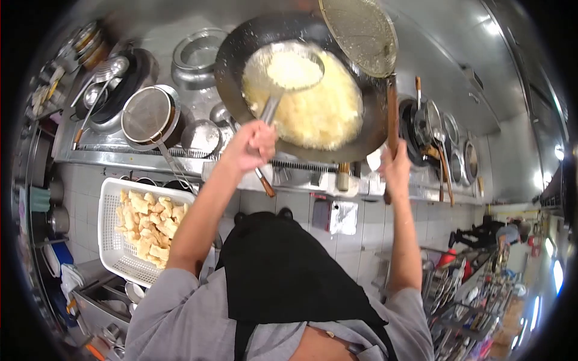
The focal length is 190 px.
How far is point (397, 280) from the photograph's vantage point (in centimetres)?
35.6

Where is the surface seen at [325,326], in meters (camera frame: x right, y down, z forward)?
(0.037, 0.168, 0.171)

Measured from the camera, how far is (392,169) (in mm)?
372

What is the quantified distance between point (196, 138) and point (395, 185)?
815 mm

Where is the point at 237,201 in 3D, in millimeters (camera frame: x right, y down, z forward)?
(-462, 136, 1481)

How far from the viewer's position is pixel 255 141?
0.33 metres

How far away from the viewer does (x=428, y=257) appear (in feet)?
5.67

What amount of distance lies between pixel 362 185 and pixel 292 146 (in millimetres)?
470

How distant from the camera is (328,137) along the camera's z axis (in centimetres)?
65.2

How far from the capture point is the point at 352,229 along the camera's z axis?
4.478ft

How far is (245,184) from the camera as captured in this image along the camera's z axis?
72.2 cm

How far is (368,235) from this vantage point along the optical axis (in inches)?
71.22

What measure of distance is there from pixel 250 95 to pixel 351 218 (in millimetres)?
1128

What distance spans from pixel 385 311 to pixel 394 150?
1.159 ft

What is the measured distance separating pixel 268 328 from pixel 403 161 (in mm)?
405

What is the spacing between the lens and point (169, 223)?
51.3cm

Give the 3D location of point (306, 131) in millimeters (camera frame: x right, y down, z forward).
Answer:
(45, -187, 637)

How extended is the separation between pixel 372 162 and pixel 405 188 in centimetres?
48.4
